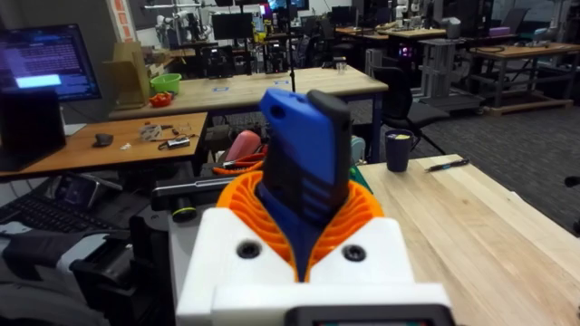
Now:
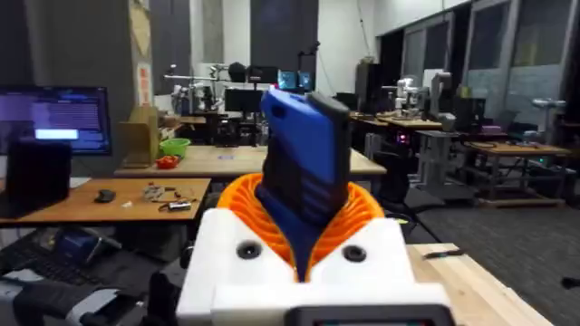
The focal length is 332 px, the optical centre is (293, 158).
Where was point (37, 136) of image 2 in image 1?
[19, 85]
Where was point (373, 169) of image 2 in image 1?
[375, 87]
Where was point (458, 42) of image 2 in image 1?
out of view
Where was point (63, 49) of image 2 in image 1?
out of view
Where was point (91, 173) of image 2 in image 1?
[85, 118]
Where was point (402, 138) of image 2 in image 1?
[404, 50]
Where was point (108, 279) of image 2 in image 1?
[112, 221]
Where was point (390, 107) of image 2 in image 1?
[390, 17]
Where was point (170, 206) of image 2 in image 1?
[169, 143]
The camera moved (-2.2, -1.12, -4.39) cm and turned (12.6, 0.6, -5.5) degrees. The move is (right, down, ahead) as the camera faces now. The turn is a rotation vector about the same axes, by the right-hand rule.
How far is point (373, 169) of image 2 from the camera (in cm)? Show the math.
Match in image 1: (375, 87)
Lens distortion: small
Without the rotation = (375, 87) rotated by (-12.6, -0.6, 5.5) degrees = (373, 169)
Parallax in x = 373 - 373 = 0 px, too small to triangulate
Depth by eye ~ 225.9 cm
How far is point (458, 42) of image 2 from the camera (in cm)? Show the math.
Match in image 1: out of view, so can't triangulate
Depth by eye ~ 551.8 cm
